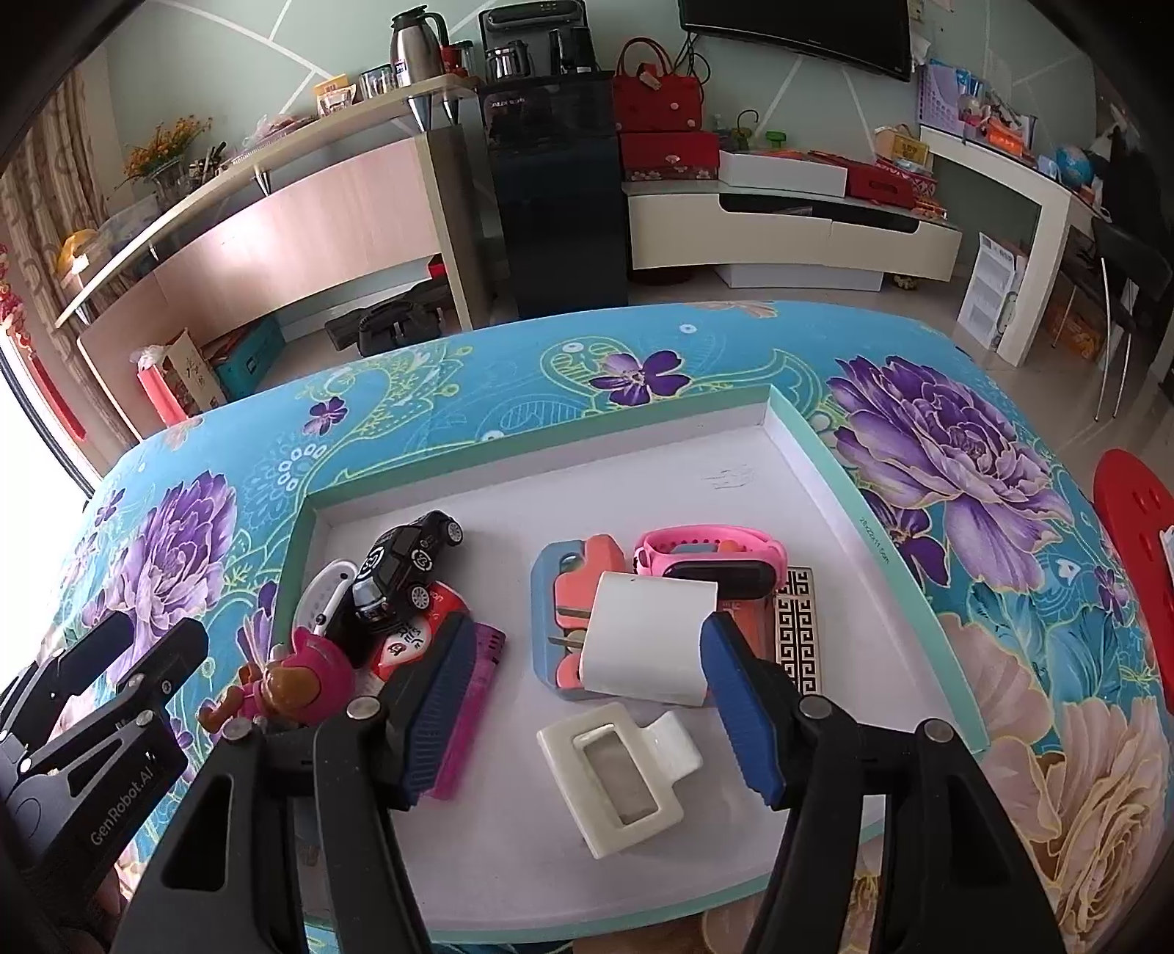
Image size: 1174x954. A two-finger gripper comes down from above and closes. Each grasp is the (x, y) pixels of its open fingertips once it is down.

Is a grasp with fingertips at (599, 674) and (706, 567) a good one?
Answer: No

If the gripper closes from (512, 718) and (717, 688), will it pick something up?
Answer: Yes

